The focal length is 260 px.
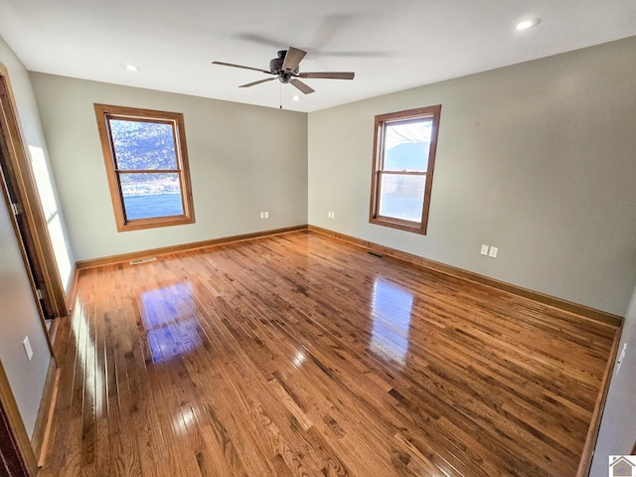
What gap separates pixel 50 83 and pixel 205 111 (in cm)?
174

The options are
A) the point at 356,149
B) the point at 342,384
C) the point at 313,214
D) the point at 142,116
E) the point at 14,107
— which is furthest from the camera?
the point at 313,214

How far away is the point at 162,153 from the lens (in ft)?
13.1

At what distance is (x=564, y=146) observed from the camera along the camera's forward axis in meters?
2.48

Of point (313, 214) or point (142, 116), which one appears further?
point (313, 214)

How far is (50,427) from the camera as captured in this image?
56.1 inches

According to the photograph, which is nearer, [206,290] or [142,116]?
[206,290]

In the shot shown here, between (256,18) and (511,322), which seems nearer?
(256,18)

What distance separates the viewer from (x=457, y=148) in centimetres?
323

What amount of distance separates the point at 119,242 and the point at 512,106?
5201mm

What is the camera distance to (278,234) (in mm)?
5504

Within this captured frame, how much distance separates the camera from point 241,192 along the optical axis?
4.83 m

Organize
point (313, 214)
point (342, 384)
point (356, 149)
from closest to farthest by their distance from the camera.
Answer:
1. point (342, 384)
2. point (356, 149)
3. point (313, 214)

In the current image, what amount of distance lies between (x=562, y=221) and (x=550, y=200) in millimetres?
232

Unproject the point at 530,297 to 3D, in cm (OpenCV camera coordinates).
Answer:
(231, 64, 288)

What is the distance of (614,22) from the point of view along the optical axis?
1.88 metres

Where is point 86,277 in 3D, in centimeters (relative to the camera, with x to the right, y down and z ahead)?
(-293, 50, 335)

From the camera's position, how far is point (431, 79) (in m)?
3.20

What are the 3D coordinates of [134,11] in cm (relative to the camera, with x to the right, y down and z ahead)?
(-126, -156, 182)

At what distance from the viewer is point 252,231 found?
5.14 meters

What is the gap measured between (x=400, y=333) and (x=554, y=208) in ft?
6.54

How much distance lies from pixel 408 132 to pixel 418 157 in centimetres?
42

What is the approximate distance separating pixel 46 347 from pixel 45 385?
0.98 feet
